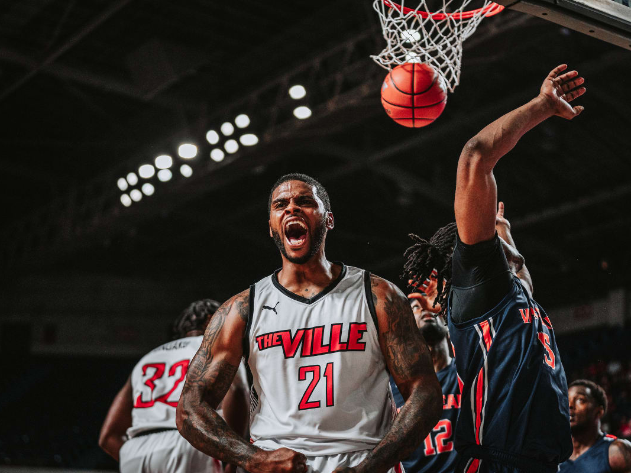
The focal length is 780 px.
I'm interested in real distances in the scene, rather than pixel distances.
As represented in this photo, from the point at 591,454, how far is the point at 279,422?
2.83 m

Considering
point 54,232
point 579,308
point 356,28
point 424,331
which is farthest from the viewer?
point 579,308

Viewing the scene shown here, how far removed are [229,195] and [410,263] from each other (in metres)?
12.4

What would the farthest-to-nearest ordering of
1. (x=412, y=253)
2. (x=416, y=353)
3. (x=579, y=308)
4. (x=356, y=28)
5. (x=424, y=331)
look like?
(x=579, y=308), (x=356, y=28), (x=424, y=331), (x=412, y=253), (x=416, y=353)

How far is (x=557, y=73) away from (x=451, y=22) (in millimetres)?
4214

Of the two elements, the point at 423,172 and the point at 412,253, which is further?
the point at 423,172

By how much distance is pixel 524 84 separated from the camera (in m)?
11.7

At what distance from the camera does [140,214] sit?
12253mm

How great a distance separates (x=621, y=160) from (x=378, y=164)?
13.6 feet

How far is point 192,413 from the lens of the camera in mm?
2669

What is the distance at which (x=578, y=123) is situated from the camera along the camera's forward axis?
1259 cm

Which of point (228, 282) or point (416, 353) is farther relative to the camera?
point (228, 282)

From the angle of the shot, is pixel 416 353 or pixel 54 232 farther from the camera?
pixel 54 232

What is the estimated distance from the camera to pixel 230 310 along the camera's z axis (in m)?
2.87

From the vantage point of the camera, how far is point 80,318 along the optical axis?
19161 mm

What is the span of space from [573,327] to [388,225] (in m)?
4.85

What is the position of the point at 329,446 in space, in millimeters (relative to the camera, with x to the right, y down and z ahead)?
(46, 684, 2559)

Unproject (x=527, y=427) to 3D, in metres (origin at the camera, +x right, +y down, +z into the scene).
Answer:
(0.74, 0.66, 2.73)

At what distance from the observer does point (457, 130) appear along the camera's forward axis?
1241cm

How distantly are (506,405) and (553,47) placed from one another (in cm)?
893

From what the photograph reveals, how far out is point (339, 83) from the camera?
9610mm

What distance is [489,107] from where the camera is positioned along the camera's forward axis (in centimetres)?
1191

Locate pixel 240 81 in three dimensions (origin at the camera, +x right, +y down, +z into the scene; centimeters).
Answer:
(-109, -225, 1138)
